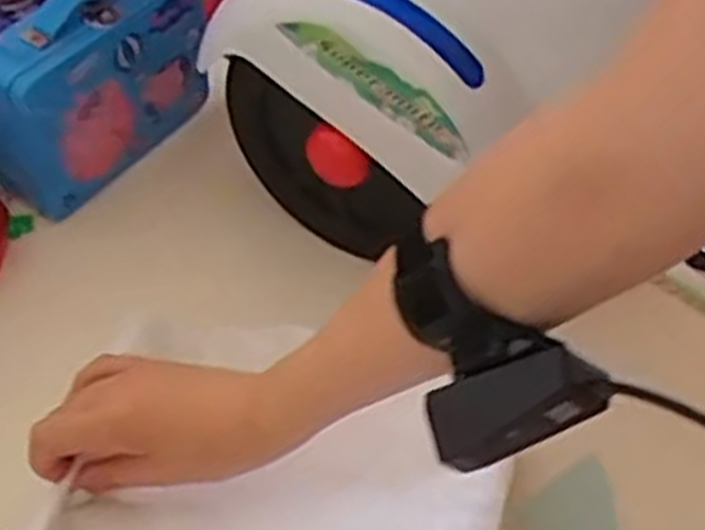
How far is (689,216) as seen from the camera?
350mm

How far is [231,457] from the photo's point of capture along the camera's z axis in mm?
513

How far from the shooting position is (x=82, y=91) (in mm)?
727

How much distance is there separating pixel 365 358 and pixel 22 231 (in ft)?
1.283

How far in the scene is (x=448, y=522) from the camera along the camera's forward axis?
1.860 feet

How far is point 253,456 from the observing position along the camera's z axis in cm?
51.4

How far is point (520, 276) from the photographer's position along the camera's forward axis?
399mm

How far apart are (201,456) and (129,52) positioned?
0.341 meters

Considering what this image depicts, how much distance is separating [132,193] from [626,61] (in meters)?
0.549

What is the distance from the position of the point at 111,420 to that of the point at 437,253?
0.192 meters

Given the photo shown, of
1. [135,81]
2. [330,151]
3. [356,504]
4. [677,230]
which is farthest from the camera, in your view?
[135,81]

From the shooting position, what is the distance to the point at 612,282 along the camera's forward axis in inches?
15.49

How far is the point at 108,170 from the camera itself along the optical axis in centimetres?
79.3

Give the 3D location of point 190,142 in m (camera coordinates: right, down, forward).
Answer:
(-0.130, -0.097, 0.838)

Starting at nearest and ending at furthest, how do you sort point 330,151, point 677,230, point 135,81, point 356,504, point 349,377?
point 677,230 → point 349,377 → point 356,504 → point 330,151 → point 135,81

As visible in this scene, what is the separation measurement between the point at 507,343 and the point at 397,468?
0.642ft

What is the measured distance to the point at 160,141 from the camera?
833 millimetres

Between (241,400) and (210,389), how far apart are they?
1.9 centimetres

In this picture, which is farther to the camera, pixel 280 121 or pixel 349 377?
pixel 280 121

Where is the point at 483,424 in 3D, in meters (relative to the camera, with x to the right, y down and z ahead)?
(0.051, 0.062, 0.411)

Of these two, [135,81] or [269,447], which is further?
[135,81]

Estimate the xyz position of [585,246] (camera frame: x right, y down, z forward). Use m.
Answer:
(0.083, -0.006, 0.379)

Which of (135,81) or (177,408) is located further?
(135,81)
